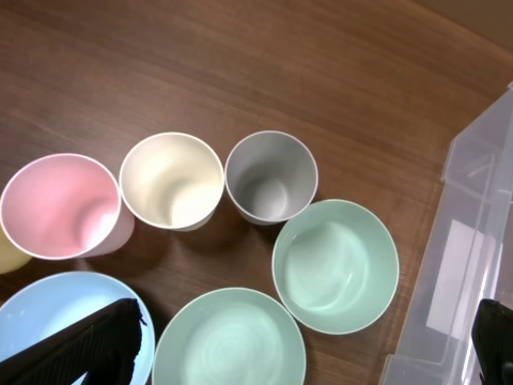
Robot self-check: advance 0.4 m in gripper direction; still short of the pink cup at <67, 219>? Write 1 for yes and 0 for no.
0
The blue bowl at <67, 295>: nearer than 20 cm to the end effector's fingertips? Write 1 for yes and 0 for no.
0
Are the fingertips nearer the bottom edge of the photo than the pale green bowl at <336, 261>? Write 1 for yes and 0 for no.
1
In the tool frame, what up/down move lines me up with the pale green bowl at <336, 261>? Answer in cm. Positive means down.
14.9
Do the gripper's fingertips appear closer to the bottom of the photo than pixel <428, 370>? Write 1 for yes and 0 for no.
0
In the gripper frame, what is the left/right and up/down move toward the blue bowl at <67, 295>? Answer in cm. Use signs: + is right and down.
(-20.3, 13.2)
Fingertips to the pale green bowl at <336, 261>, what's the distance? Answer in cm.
26.8
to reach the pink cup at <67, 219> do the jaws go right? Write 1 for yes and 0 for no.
0
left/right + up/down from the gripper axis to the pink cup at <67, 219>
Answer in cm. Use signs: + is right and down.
(-21.2, 8.2)
